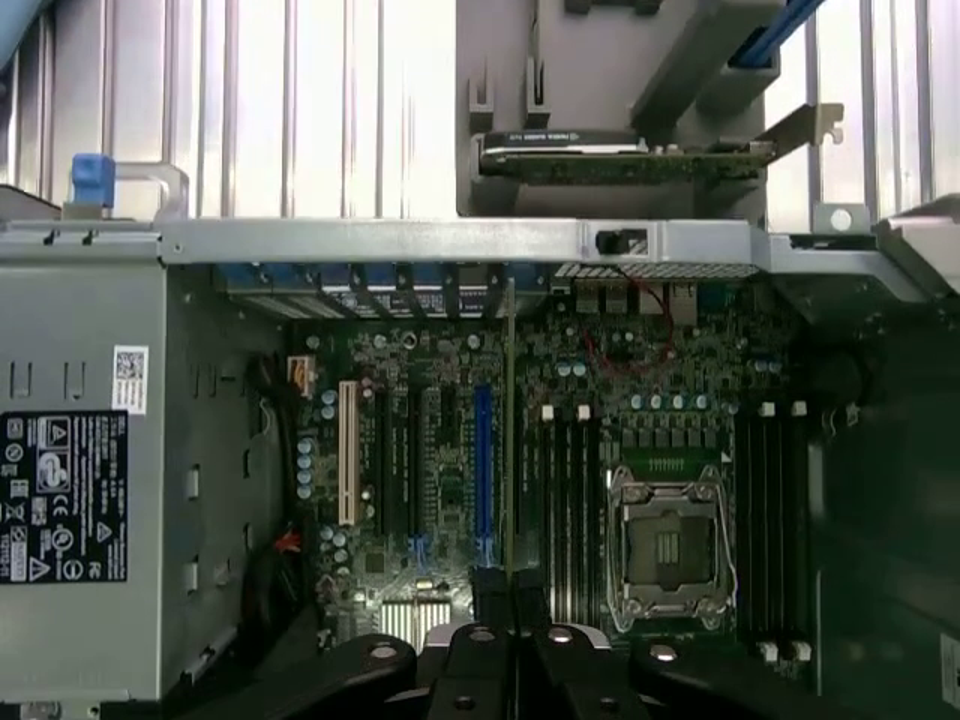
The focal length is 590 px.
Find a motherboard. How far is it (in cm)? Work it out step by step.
Position in the image: (558, 438)
Opposite edges: (297, 468), (737, 456)
Apparent span = √((737 - 297)² + (468 - 456)²) = 440 px
True span ≈ 27.5 cm
Distance = focal length · true span / apparent span = 590 · 27.5 / 440 = 36.9 cm
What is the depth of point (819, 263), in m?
0.24
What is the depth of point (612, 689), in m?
0.09
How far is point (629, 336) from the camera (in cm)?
36.3
